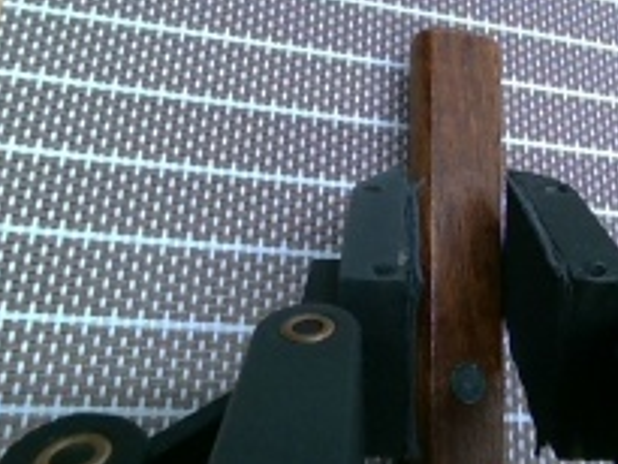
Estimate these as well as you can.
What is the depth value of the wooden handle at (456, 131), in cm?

9.6 centimetres

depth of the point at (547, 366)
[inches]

3.0 inches

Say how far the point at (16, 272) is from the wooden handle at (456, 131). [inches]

2.7 inches

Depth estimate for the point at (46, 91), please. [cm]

11.4 centimetres

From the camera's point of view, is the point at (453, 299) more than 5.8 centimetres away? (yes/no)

yes

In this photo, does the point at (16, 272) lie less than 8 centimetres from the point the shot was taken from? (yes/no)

no

